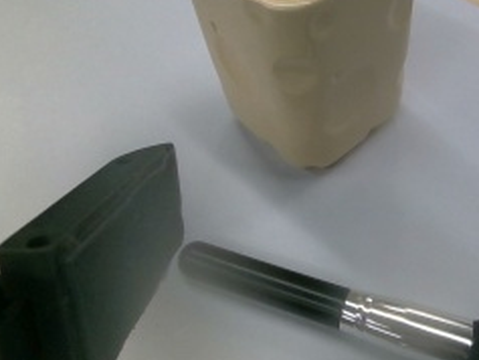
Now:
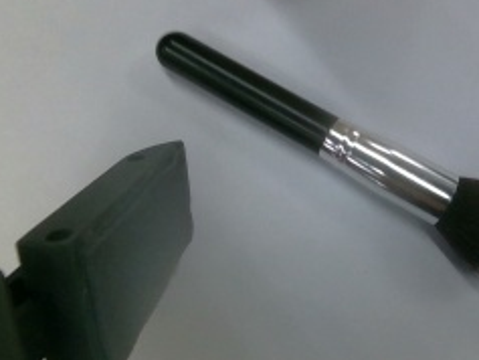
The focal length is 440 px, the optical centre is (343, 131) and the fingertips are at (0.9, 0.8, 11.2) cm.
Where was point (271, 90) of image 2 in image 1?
[285, 275]
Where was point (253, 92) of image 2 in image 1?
[269, 280]
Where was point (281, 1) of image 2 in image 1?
[280, 200]
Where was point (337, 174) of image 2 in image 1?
[358, 345]
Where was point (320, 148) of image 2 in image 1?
[339, 321]
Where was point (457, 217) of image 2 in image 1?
out of view
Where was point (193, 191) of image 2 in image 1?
out of view
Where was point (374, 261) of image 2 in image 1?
out of view
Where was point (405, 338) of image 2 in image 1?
out of view
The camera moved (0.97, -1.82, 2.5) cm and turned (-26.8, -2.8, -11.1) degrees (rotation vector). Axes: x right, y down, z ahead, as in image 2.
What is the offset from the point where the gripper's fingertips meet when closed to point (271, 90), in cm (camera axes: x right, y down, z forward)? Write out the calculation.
Same point in image 1: (285, 275)
Lens distortion: small
With the camera's turn undone = (285, 275) rotated by (26.8, 2.8, 11.1) degrees = (303, 54)
Shift in y = 54 - 90 = -36 px
Pixels from centre = 54 - 131 = -77 px
Depth = (focal length · move down - pixels from centre · move ahead) / shift = (440 · (-1.82) - (-77) · 2.5) / (-36) = (-800.8 - (-192.5)) / (-36) = -608.3 / (-36) = 16.9 cm
Right of the camera = (x - centre x) · depth / focal length = (271 - 343) · 16.9 / 440 = -2.8 cm
Down from the camera = (y - centre y) · depth / focal length = (90 - 131) · 16.9 / 440 = -1.6 cm
Offset = (right, down, depth) - fingertips = (-2.8, -1.6, 16.9) - (0.9, 0.8, 11.2) = (-3.7, -2.4, 5.7) cm
Between the fingers? no
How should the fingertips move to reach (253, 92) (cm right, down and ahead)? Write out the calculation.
Same point in image 1: (269, 280)
Lens distortion: small
With the camera's turn undone = (269, 280) rotated by (26.8, 2.8, 11.1) degrees = (287, 55)
Shift in y = 55 - 92 = -37 px
Pixels from centre = 55 - 131 = -76 px
Depth = (focal length · move down - pixels from centre · move ahead) / shift = (440 · (-1.82) - (-76) · 2.5) / (-37) = (-800.8 - (-190)) / (-37) = -610.8 / (-37) = 16.5 cm
Right of the camera = (x - centre x) · depth / focal length = (253 - 343) · 16.5 / 440 = -3.4 cm
Down from the camera = (y - centre y) · depth / focal length = (92 - 131) · 16.5 / 440 = -1.5 cm
Offset = (right, down, depth) - fingertips = (-3.4, -1.5, 16.5) - (0.9, 0.8, 11.2) = (-4.3, -2.3, 5.3) cm
Between the fingers? no
